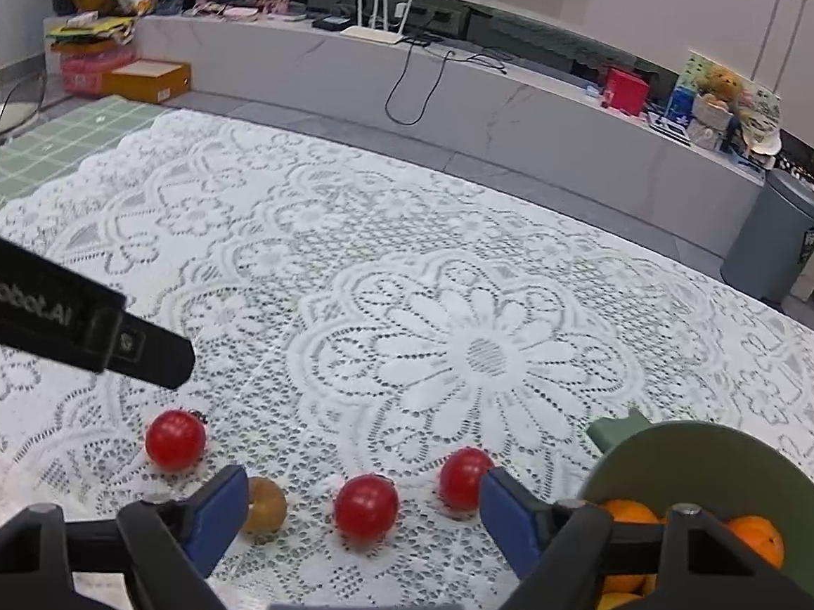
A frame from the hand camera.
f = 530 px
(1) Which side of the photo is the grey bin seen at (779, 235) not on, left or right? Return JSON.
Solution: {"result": "left"}
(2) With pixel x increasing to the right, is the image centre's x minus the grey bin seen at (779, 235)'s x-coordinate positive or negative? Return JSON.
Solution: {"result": "negative"}
